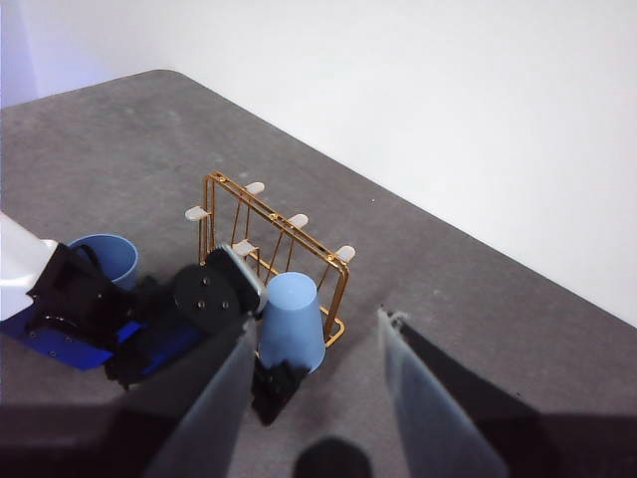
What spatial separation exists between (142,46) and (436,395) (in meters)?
1.237

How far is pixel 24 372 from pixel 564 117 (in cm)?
80.3

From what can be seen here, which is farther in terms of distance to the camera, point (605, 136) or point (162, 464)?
point (605, 136)

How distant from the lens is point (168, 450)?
0.236ft

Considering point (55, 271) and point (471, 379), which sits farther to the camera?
point (55, 271)

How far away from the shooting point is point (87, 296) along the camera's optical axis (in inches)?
13.22

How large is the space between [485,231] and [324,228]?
0.313 m

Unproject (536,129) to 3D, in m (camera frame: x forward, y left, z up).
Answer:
(0.725, -0.338, 0.173)

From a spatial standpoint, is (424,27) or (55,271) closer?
(55,271)

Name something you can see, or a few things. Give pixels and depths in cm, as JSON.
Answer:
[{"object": "rack", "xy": [274, 215], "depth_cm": 52.3}]

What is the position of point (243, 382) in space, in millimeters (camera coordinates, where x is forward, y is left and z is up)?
(114, 21, -37)

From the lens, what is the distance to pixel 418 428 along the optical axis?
0.340 feet

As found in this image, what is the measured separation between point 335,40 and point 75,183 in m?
0.520

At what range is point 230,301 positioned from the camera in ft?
1.192

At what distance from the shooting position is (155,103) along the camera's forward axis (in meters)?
0.969

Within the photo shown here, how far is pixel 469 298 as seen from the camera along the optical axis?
748 millimetres

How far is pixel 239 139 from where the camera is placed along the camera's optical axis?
3.087 ft

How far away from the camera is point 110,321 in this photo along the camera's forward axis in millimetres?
347
